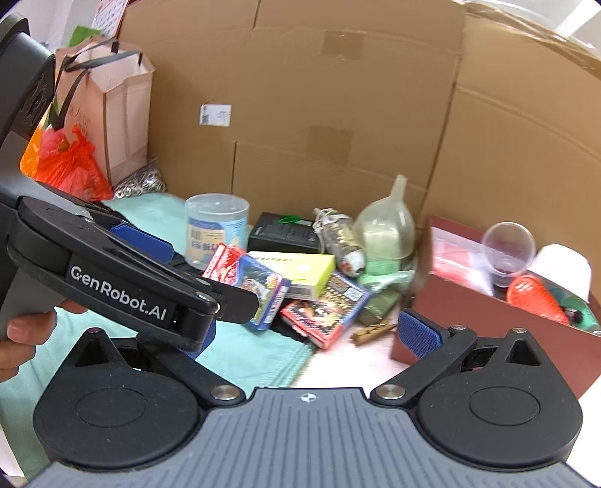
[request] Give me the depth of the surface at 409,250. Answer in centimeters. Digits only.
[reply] 33.4
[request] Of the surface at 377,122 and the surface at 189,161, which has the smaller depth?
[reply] surface at 377,122
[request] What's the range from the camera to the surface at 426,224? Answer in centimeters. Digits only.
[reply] 37.3
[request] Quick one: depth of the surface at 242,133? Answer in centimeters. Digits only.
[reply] 44.7
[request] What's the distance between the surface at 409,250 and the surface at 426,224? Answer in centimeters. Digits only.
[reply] 6.7
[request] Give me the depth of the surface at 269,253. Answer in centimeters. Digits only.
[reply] 34.9
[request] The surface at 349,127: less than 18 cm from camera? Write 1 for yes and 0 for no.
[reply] 0
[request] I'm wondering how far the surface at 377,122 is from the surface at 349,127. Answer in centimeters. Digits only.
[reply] 4.2
